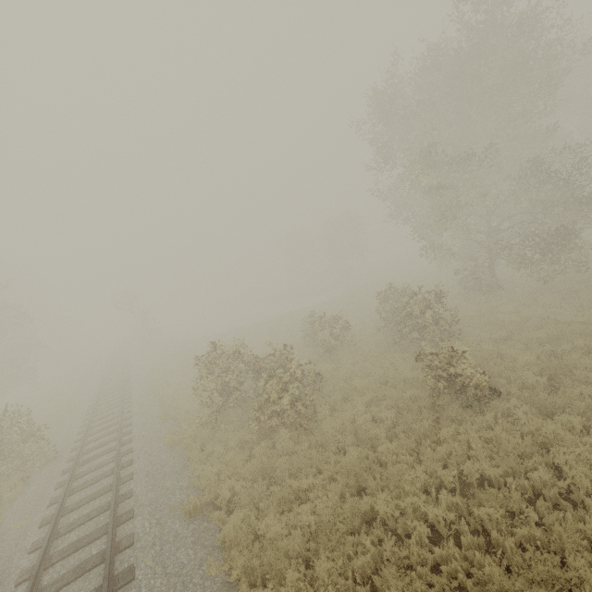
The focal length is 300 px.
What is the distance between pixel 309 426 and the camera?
10.6 meters

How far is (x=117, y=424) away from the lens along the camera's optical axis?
14.9m

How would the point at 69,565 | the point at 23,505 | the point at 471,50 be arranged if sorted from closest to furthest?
the point at 69,565 → the point at 23,505 → the point at 471,50

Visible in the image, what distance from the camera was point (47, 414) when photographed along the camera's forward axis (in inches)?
827

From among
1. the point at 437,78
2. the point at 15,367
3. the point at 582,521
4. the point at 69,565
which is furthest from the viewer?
the point at 15,367

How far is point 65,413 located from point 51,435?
9.93 feet

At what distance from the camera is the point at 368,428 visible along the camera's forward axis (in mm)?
9508

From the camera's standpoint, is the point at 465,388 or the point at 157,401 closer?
the point at 465,388

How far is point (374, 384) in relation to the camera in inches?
456

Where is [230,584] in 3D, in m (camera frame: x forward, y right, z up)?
(5.83, -1.28, -5.67)

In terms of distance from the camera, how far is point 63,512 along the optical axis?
8898 millimetres

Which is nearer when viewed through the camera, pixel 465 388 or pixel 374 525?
pixel 374 525

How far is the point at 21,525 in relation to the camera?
920cm

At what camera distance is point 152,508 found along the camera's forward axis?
8.25 metres

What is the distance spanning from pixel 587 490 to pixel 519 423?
212cm

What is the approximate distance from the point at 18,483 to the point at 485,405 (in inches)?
687

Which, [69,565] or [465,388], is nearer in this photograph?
[69,565]

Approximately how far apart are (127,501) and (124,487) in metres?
0.88

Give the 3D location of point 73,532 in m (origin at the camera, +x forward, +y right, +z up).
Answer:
(8.05, -6.05, -6.42)

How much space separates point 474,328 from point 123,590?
52.6 ft

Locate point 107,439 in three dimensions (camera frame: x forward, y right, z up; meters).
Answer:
(13.21, -8.40, -6.42)

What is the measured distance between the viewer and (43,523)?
28.6 feet
